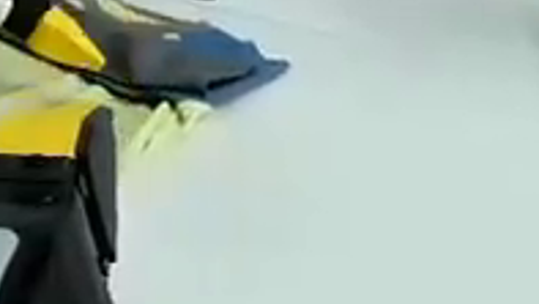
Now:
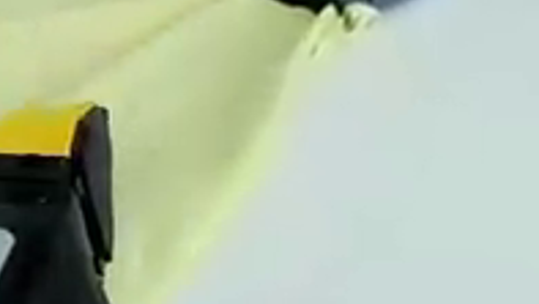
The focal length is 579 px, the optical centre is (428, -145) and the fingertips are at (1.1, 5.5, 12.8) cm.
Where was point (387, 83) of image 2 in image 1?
[224, 175]
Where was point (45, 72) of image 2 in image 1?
out of view
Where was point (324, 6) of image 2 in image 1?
[159, 104]
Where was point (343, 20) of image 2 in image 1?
[176, 116]
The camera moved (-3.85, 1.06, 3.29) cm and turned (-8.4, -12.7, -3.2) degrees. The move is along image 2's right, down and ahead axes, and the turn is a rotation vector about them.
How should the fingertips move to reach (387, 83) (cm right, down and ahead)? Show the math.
Match in image 1: (224, 175)
Lens distortion: too large to triangulate
Depth ~ 28.1 cm
Right of the camera ~ -2.1 cm
Down from the camera ~ 11.7 cm
From the fingertips = (right, down, depth) - fingertips = (-2.1, 11.7, 28.1) - (1.1, 5.5, 12.8) = (-3.2, 6.2, 15.3) cm
Between the fingers? no
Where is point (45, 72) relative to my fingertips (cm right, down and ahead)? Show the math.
Match in image 1: out of view, so can't triangulate
Depth ~ 20.1 cm
Right of the camera ~ -16.9 cm
Down from the camera ~ 9.6 cm
From the fingertips = (right, down, depth) - fingertips = (-16.9, 9.6, 20.1) - (1.1, 5.5, 12.8) = (-18.0, 4.1, 7.3) cm
Between the fingers? no
